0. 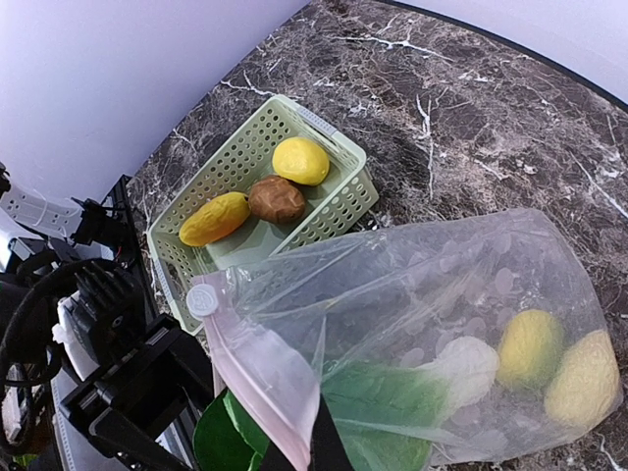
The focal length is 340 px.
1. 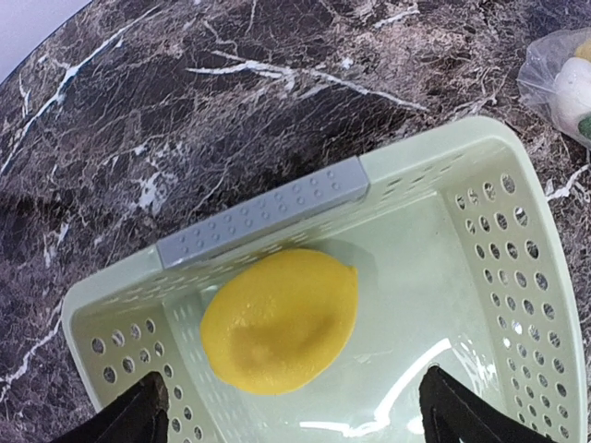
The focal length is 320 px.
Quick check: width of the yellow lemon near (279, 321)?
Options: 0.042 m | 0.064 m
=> 0.064 m
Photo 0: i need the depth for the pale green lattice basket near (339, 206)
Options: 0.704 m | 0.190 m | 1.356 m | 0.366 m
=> 0.366 m
